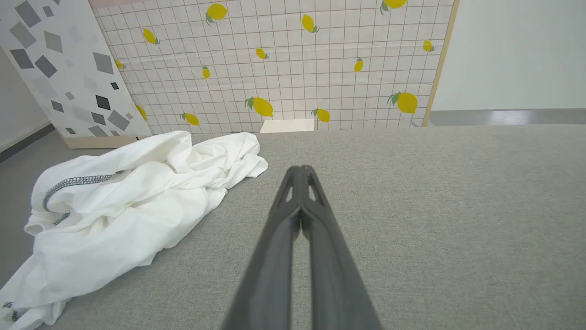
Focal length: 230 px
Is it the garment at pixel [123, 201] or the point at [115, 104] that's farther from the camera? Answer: point at [115, 104]
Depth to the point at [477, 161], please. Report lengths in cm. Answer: 32.0
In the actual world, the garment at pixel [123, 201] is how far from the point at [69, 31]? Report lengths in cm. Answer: 105.5
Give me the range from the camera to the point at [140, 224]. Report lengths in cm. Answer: 21.5
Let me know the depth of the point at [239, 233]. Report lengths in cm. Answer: 25.4
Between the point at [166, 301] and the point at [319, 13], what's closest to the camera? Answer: point at [166, 301]
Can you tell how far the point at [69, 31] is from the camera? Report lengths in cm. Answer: 81.9
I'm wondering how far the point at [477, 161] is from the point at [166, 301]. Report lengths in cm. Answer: 42.5
